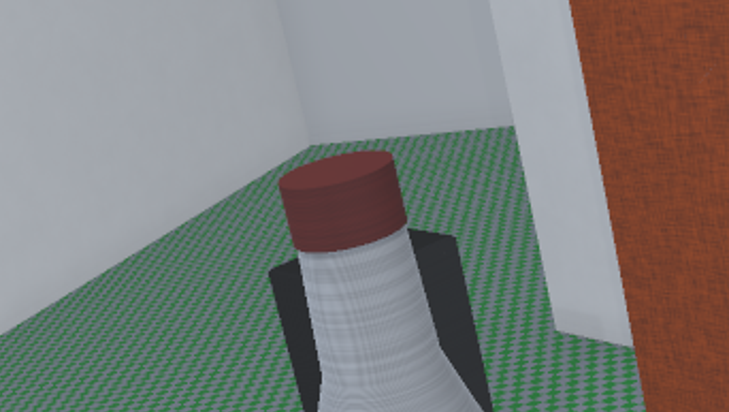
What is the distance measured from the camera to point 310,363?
2166mm

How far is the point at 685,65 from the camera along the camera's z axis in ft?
6.737

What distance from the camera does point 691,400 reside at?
2.251 m

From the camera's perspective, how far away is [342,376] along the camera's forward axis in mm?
414

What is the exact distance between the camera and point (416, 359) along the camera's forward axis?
413 mm
